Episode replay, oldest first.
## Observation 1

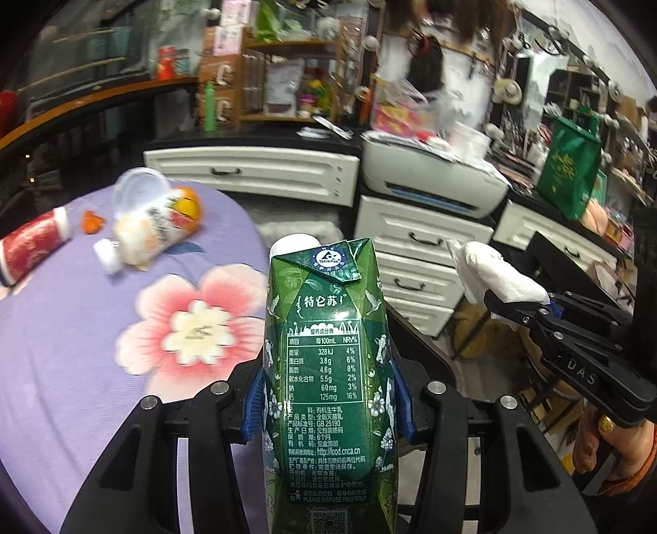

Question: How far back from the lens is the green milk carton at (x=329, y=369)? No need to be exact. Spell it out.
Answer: eight centimetres

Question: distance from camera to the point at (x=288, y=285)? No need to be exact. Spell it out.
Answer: ten centimetres

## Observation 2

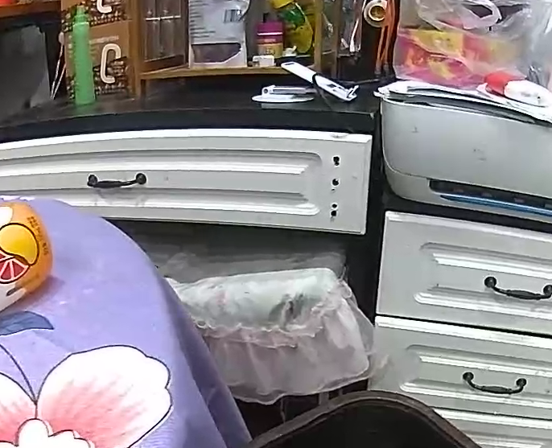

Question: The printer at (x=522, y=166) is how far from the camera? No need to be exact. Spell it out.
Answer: fifty-eight centimetres

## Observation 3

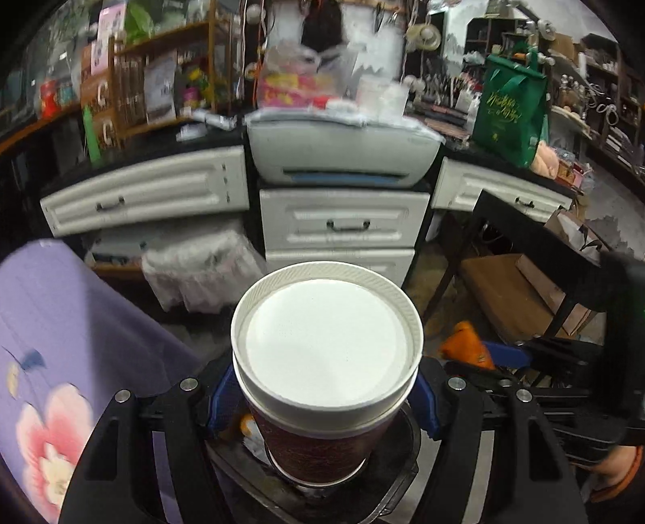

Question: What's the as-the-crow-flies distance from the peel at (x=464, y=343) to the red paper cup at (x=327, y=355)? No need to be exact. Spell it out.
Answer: twelve centimetres

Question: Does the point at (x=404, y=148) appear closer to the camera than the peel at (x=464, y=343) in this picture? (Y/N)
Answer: N

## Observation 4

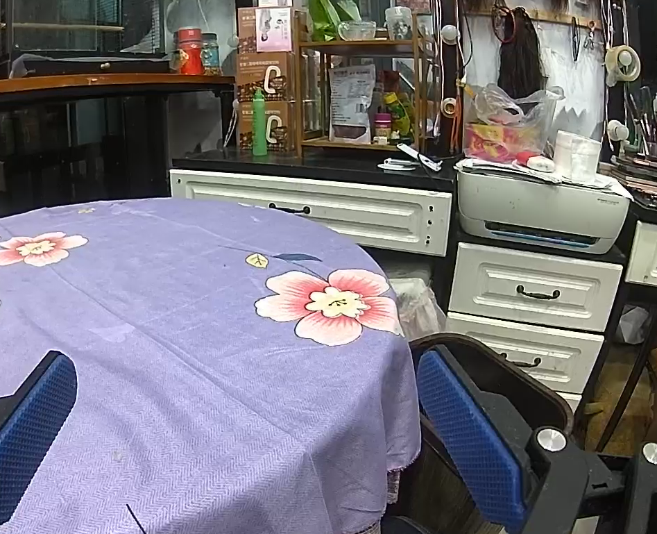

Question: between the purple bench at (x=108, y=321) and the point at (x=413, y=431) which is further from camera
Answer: the point at (x=413, y=431)

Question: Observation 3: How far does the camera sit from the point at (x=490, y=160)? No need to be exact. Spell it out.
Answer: fifty-four centimetres

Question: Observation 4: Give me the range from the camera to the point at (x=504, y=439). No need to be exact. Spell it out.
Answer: eight centimetres

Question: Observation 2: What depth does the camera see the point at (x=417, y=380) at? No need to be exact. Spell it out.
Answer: seventy-eight centimetres

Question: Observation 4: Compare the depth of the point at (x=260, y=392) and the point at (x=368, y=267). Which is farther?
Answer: the point at (x=368, y=267)

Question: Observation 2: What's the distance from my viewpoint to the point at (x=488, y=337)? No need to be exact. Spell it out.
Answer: seventy-one centimetres

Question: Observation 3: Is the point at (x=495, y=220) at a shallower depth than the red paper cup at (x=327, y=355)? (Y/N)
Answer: N

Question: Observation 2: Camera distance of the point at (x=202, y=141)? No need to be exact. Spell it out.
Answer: seventy-two centimetres

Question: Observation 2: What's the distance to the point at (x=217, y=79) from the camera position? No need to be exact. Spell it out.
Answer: ninety-nine centimetres

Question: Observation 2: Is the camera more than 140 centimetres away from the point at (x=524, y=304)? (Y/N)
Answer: N

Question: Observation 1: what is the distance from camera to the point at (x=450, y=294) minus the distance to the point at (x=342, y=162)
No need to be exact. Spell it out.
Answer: twenty-two centimetres

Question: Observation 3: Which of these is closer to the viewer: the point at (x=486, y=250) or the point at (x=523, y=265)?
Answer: the point at (x=523, y=265)

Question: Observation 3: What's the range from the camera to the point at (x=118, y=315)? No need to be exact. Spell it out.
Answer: twenty-one centimetres

